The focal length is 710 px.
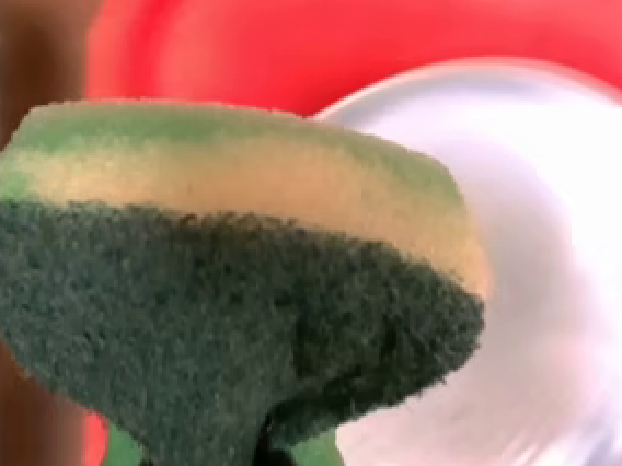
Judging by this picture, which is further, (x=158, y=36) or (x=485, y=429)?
(x=485, y=429)

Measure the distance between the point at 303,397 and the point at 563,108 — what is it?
0.592ft

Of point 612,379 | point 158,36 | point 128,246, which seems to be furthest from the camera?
point 612,379

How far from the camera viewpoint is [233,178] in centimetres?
7.2

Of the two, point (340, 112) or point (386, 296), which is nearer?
point (386, 296)

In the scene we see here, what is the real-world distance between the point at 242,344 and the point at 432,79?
0.155 m

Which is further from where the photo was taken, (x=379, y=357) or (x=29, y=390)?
(x=29, y=390)

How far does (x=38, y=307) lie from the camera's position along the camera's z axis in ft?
0.231

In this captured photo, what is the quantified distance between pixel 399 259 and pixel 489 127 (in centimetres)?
15.9

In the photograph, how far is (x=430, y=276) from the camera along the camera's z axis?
0.240 feet

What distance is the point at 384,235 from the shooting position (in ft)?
0.240

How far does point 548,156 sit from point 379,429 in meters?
0.100

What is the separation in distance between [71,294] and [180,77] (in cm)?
12.8

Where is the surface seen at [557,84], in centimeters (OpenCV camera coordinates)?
(7.4, -4.5, 22.6)

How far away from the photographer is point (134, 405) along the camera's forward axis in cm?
7.3

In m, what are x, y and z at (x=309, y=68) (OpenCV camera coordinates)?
(-0.001, -0.046, 0.200)

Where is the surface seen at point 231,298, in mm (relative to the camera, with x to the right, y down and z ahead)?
(-8, 7, 70)

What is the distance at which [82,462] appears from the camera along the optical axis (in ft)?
0.656

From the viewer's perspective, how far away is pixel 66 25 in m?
0.178

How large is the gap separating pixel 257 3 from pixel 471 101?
2.78 inches

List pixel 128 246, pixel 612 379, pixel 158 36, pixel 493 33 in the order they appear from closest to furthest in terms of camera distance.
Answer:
pixel 128 246
pixel 158 36
pixel 493 33
pixel 612 379

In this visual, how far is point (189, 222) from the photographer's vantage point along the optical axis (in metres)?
0.068

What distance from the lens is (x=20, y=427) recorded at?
19.2cm
